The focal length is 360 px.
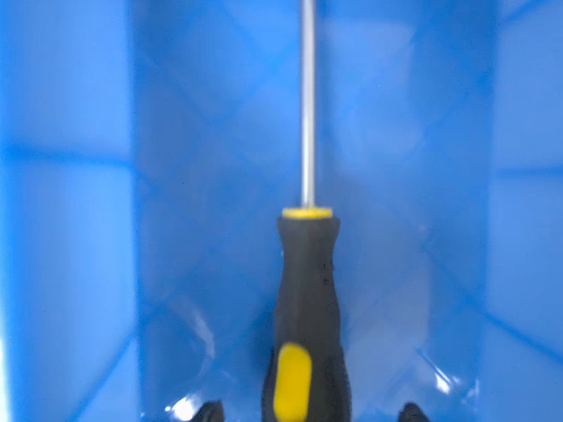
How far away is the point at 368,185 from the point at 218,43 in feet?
0.198

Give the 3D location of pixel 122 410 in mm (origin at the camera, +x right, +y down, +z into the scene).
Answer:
(-42, 50, 100)

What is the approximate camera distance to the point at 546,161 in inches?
3.79

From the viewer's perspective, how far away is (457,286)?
119mm

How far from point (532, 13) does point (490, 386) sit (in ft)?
0.377

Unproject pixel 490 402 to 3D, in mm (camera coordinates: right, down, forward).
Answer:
(74, 64, 119)

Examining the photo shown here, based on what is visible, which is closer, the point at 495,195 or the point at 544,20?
the point at 544,20

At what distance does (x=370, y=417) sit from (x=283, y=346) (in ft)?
0.171

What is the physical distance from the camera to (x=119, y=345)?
0.098 m

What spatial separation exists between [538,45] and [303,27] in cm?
6.9

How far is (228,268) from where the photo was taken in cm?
11.3

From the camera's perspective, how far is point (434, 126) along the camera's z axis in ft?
0.372

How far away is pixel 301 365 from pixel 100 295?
5.2 centimetres

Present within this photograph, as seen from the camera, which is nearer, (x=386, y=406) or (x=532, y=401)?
(x=532, y=401)

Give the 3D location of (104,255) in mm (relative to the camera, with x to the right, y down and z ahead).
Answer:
(-41, 10, 88)

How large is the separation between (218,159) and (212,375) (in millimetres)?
64

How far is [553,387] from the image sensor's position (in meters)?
0.094

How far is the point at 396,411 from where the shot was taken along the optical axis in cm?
12.3

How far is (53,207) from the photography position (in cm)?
6.6

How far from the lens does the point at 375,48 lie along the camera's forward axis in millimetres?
110
